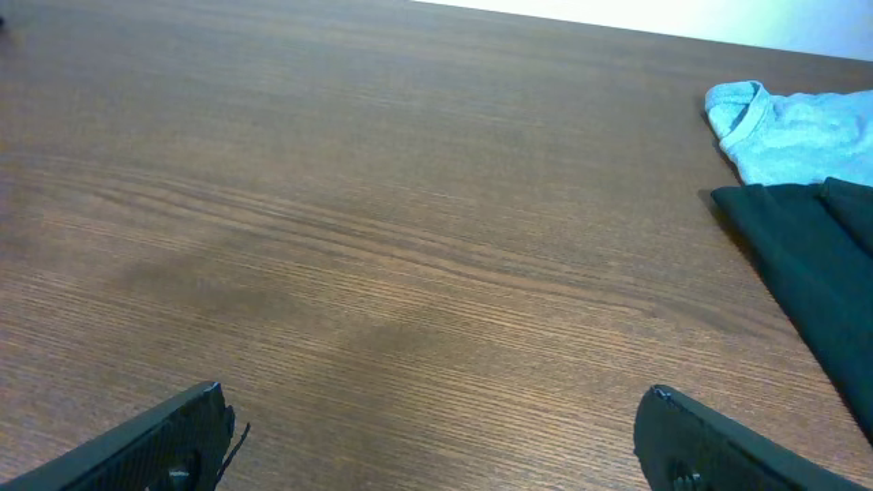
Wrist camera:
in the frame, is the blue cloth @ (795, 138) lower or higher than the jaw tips Higher.
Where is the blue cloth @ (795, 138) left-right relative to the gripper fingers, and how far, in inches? 12.3 in right.
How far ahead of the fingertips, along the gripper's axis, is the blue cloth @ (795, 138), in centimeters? Around 31.4 cm.
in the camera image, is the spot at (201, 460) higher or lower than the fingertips Lower.
